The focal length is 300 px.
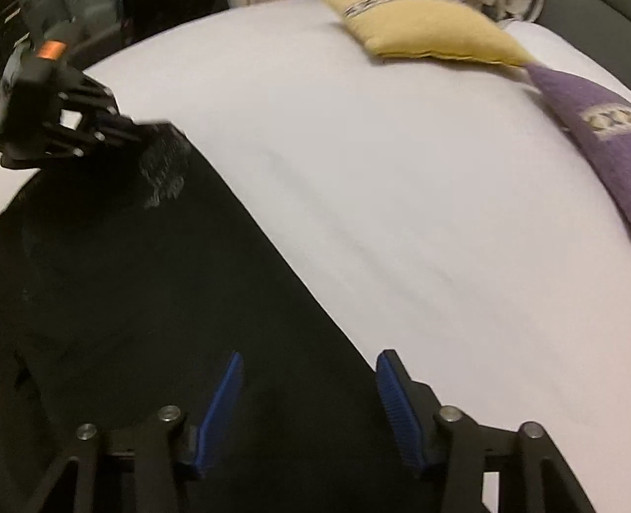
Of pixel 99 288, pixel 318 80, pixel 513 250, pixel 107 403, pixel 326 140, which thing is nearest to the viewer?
pixel 107 403

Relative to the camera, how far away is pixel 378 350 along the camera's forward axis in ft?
0.71

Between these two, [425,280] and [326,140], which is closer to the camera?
[425,280]

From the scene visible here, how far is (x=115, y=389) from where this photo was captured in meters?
0.17

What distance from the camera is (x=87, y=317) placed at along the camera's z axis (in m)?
0.19

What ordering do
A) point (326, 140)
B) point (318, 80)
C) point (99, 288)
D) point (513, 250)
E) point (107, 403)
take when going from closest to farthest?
point (107, 403)
point (99, 288)
point (513, 250)
point (326, 140)
point (318, 80)

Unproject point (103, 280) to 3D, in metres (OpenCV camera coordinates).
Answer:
(-0.176, 0.017, 0.210)

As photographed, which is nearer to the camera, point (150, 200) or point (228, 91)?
point (150, 200)

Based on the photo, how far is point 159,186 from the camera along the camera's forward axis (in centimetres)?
25.5

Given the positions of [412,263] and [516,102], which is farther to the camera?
[516,102]

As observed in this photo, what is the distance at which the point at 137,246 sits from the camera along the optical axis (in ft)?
0.75

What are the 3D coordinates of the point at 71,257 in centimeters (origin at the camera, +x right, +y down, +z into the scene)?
(-22.4, -0.4, 21.5)

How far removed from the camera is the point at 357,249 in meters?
0.26

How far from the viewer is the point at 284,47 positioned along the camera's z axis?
523 millimetres

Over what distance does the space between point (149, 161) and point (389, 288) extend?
9.85 inches

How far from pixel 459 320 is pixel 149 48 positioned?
98.4cm

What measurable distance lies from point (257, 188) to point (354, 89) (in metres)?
0.25

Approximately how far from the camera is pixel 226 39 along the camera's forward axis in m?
0.59

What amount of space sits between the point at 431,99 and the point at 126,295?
1.560 ft

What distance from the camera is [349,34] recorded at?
1.905 ft

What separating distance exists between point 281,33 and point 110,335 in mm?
721

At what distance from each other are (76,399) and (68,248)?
141 millimetres

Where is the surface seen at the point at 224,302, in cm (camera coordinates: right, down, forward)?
(-6.4, 3.2, 20.8)
